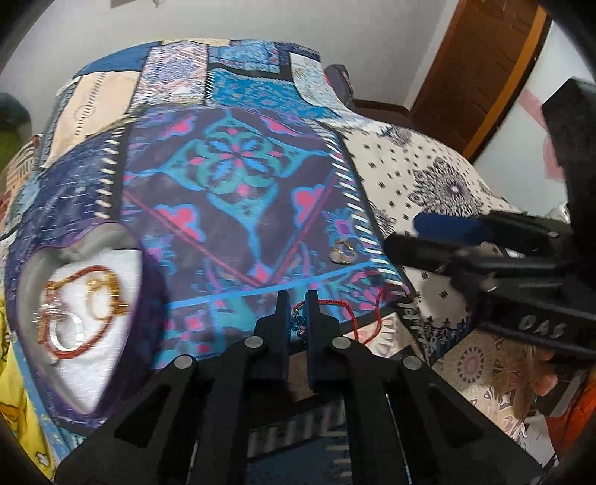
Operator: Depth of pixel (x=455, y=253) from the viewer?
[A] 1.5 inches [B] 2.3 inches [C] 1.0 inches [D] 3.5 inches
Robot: D
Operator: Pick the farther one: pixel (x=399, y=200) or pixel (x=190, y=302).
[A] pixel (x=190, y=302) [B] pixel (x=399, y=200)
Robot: B
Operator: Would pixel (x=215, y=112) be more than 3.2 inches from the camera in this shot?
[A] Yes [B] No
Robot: A
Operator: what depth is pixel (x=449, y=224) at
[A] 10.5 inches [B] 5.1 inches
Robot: B
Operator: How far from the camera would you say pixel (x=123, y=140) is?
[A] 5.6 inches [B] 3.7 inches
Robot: A
